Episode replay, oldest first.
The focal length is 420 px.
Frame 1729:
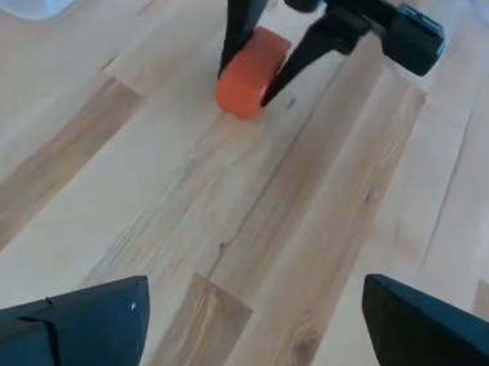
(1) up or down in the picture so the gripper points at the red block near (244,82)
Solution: Up.
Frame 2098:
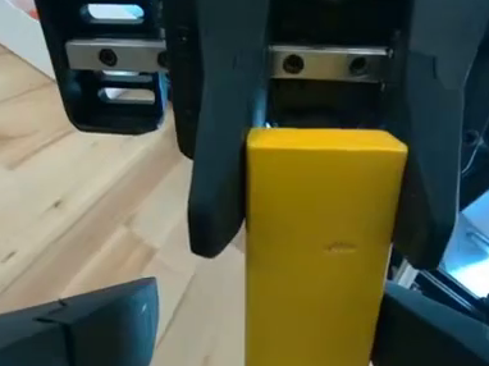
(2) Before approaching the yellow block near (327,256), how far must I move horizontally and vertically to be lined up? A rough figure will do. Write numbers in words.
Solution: Right by one centimetre; up by two centimetres.
